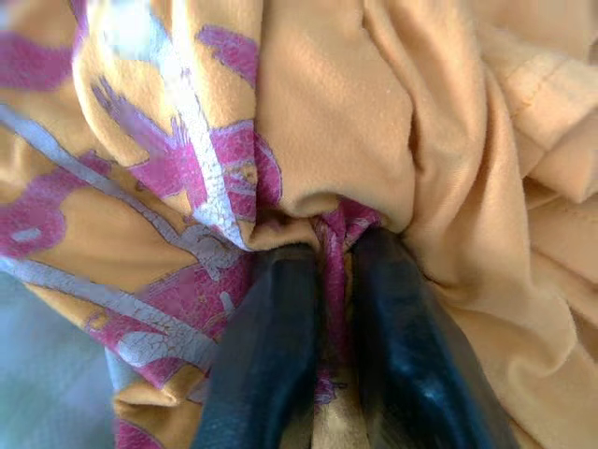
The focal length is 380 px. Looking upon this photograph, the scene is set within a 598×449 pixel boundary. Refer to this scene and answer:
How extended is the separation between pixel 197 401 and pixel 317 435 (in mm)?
26

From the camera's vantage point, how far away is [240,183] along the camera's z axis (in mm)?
70

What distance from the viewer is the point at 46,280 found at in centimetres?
7.6

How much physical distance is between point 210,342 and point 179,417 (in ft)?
0.053

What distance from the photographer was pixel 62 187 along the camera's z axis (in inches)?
3.31

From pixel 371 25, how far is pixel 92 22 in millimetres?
55

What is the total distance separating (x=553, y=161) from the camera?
0.079 meters

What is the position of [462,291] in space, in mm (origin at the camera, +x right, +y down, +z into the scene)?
(36, 16, 84)

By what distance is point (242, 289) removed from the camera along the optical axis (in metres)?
0.085

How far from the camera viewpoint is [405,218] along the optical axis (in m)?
0.080

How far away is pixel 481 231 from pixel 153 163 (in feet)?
0.228

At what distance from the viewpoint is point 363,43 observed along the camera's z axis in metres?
0.073

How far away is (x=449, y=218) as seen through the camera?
0.262 ft

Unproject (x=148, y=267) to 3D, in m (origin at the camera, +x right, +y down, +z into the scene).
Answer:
(-0.034, 0.011, 0.084)

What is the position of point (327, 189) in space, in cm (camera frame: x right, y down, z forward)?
(0.5, -0.6, 7.1)

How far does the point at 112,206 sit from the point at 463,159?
7.5 centimetres

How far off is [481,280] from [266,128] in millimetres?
55

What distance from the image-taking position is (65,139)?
0.086m
